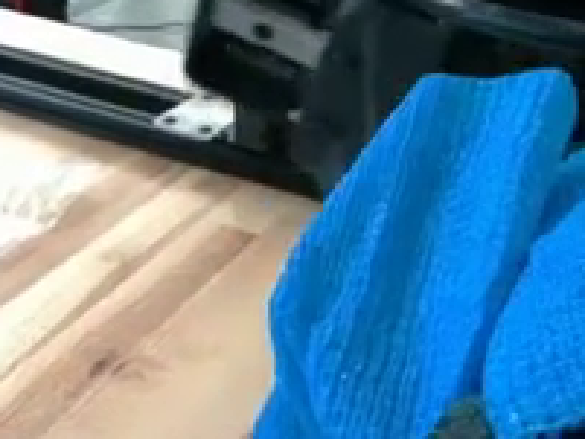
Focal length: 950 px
the spot at pixel (178, 306) observed depth - 57.8 centimetres
true distance the spot at pixel (167, 321) to the spot at pixel (234, 161) - 18.3 centimetres
point-to-point distance the spot at pixel (240, 300)–the spot at pixel (577, 361) - 49.8 centimetres
the spot at pixel (577, 361) depth - 9.2 centimetres
sensor-to-spot at pixel (234, 161) distance - 71.5 centimetres
